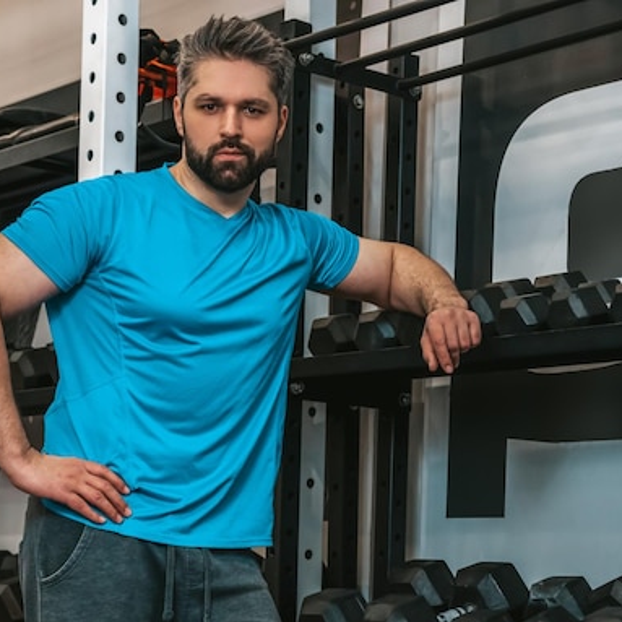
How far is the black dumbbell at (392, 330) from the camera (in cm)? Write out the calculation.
Endpoints: (355, 331), (422, 326)
Actual size ≈ 10.9 cm
Size in pixels = sqrt((422 - 355)^2 + (331 - 326)^2) = 67 px
Focal length ≈ 1500 px
Distance from the camera = focal length * actual size / size in pixels = 1500 * 10.9 / 67 = 244.0 cm
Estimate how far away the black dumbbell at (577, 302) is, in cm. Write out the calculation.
Endpoints: (549, 308), (611, 299)
Actual size ≈ 9.0 cm
Size in pixels = sqrt((611 - 549)^2 + (308 - 299)^2) = 63 px
Distance from the camera = focal length * actual size / size in pixels = 1500 * 9.0 / 63 = 214.3 cm
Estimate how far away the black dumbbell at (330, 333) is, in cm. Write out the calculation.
Endpoints: (309, 335), (354, 335)
Actual size ≈ 7.6 cm
Size in pixels = 354 - 309 = 45 px
Distance from the camera = focal length * actual size / size in pixels = 1500 * 7.6 / 45 = 253.3 cm
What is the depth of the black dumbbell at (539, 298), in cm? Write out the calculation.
Endpoints: (495, 285), (579, 272)
Actual size ≈ 12.7 cm
Size in pixels = sqrt((579 - 495)^2 + (285 - 272)^2) = 85 px
Distance from the camera = focal length * actual size / size in pixels = 1500 * 12.7 / 85 = 224.1 cm
